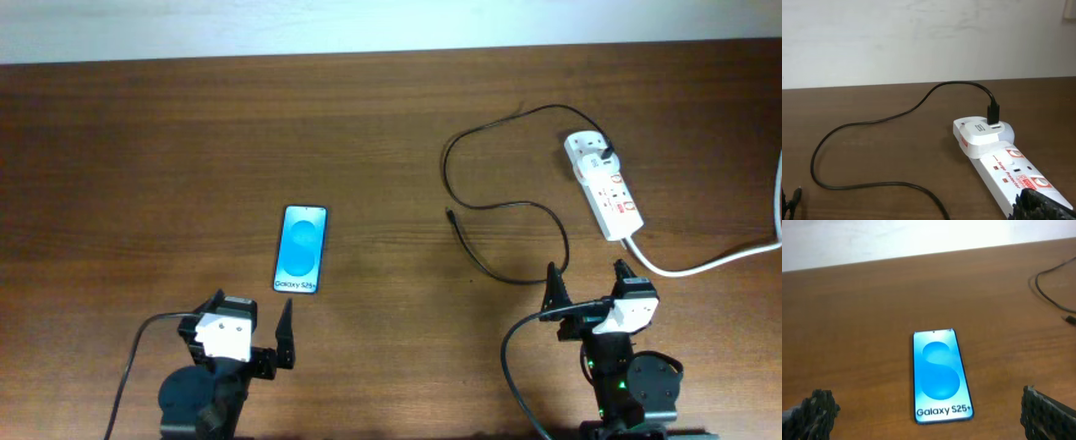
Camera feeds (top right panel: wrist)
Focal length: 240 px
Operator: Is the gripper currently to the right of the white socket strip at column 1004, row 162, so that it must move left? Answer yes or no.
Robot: No.
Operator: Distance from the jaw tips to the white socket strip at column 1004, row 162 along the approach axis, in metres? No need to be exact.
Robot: 0.18
